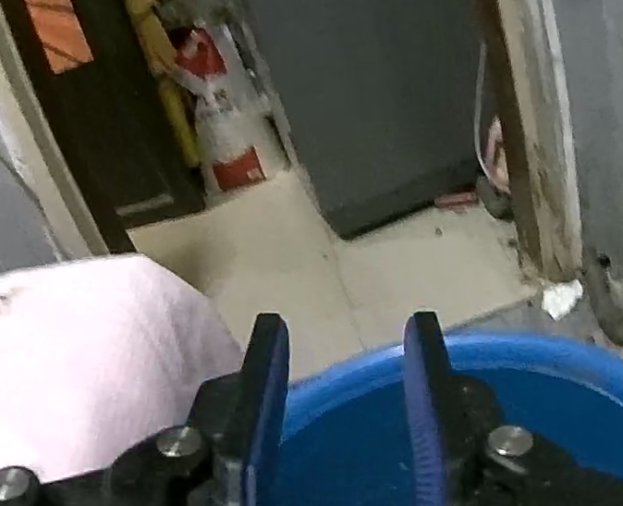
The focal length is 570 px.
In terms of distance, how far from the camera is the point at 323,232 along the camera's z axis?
4.397 feet

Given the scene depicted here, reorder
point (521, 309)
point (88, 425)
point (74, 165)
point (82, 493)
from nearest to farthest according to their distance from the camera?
point (82, 493) → point (88, 425) → point (74, 165) → point (521, 309)

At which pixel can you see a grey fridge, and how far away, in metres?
(351, 3), 0.992 metres

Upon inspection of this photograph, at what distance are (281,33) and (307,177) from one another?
0.31 m

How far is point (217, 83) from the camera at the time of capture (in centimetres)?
155.0

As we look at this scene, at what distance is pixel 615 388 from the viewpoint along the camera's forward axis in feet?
0.86

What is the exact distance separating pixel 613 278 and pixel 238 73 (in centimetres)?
117.3

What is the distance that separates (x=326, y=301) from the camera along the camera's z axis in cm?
112.8

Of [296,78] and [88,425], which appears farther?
[296,78]

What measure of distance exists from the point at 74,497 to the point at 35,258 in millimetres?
795

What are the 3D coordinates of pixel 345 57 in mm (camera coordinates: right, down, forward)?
(63, -374, 1045)

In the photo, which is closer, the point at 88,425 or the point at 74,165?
the point at 88,425

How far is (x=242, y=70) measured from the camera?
5.200 ft

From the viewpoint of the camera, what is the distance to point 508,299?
3.094 ft

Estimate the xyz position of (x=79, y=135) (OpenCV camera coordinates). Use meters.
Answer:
(-0.672, -0.323, 1.512)

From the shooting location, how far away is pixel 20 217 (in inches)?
29.17

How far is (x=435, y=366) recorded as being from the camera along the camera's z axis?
10.0 centimetres

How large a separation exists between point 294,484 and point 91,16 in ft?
4.53
